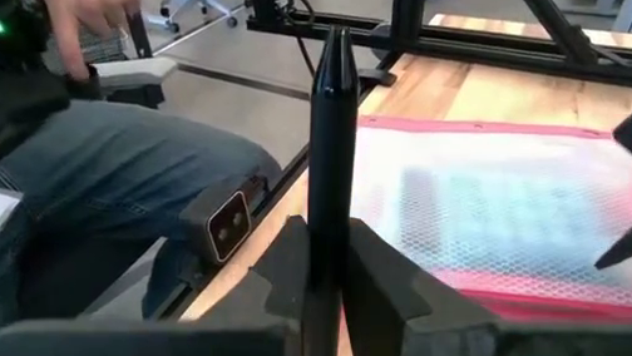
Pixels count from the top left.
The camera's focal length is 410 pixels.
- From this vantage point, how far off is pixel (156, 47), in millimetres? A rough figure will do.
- 2531mm
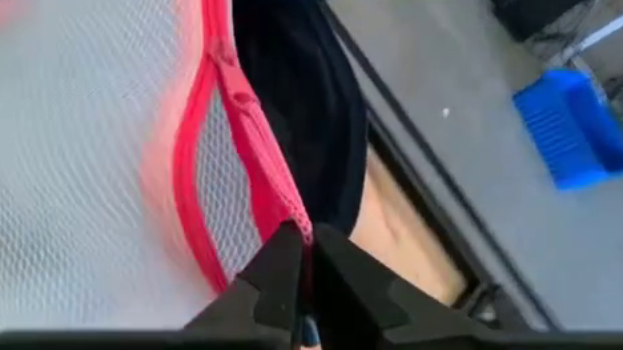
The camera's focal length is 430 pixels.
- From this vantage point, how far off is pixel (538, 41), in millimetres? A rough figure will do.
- 2677mm
